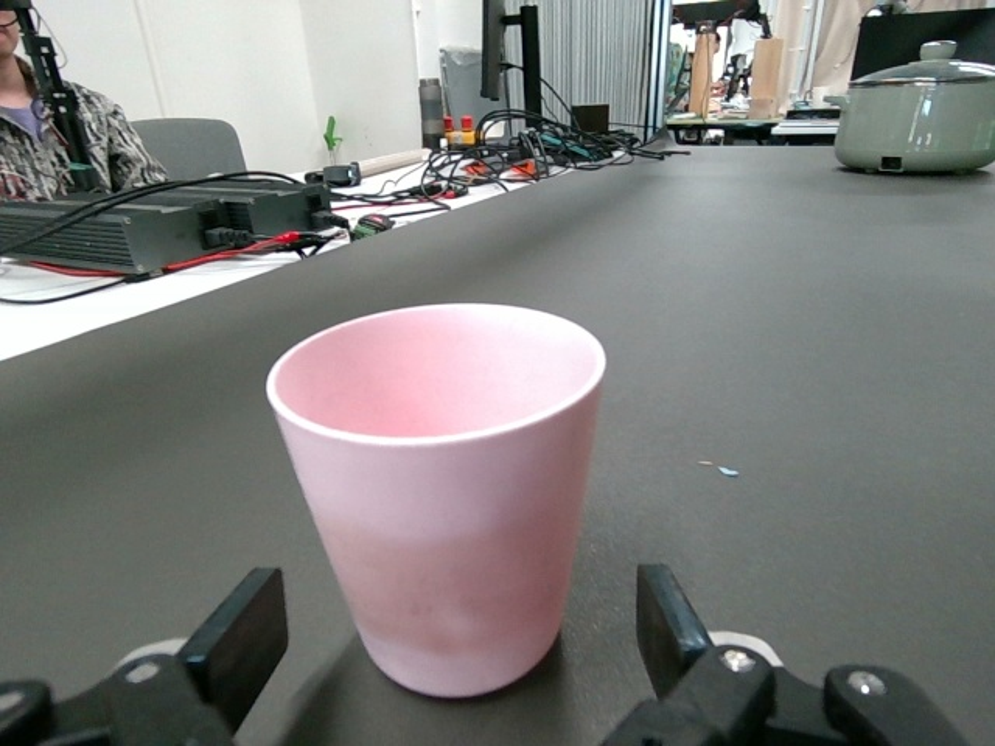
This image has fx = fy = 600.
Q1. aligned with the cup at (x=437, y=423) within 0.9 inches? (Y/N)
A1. N

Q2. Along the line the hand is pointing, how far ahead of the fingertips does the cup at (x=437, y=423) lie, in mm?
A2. 19 millimeters or so.

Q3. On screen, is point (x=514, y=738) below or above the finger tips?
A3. Point (x=514, y=738) appears below the finger tips in the photo.

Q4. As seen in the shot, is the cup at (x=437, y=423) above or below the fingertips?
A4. The cup at (x=437, y=423) appears above the fingertips in the shot.

